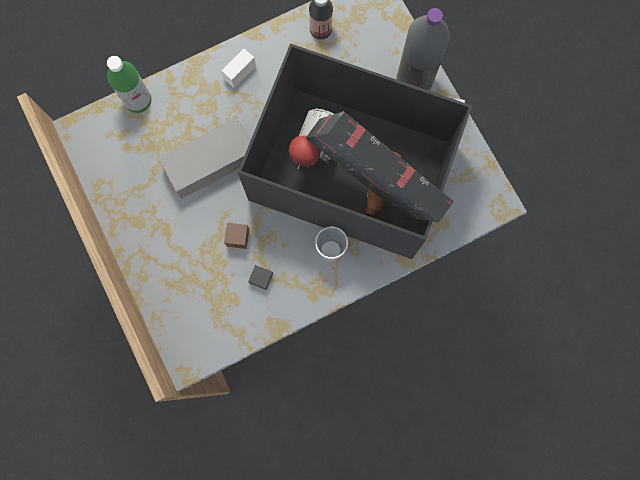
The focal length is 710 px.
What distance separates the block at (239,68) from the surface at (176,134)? 0.21 m
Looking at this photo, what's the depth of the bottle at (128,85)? 1.54 m
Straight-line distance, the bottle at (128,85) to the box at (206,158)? 0.23 m
